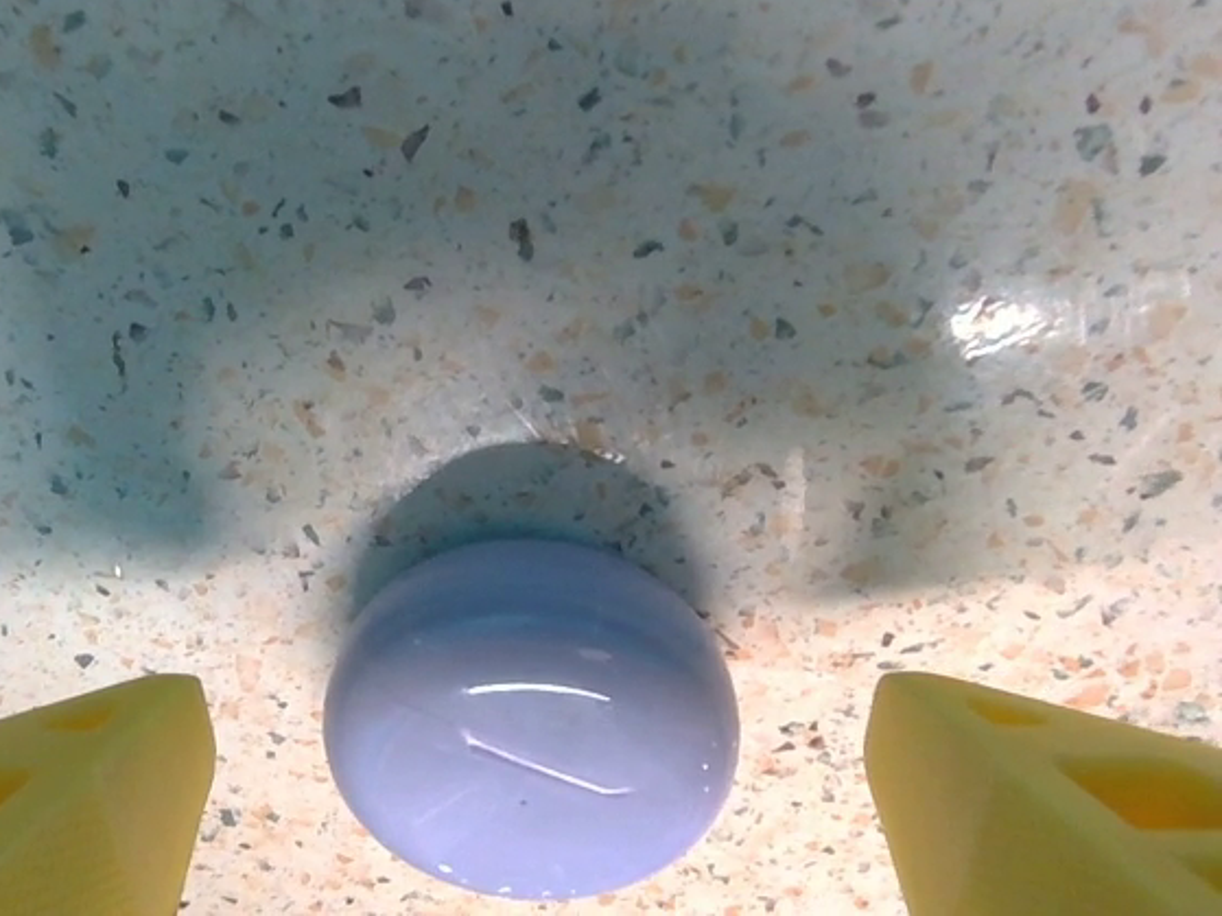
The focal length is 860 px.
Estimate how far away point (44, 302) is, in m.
0.09
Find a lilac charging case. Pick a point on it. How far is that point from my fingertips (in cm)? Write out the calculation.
Where the fingertips would meet: pixel (538, 718), depth ≈ 9.3 cm
Lilac charging case: pixel (530, 718), depth ≈ 9.3 cm
Ahead = object depth − fingertip depth = 9.3 − 9.3 = 0.0 cm
Right of the fingertips ≈ -0.1 cm
Down from the fingertips ≈ 0.0 cm
Straight-line distance = √(ahead² + right² + down²) = √(0.0² + (-0.1)² + 0.0²) = 0.1 cm
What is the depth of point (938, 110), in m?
0.08
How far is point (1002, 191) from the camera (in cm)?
8.2
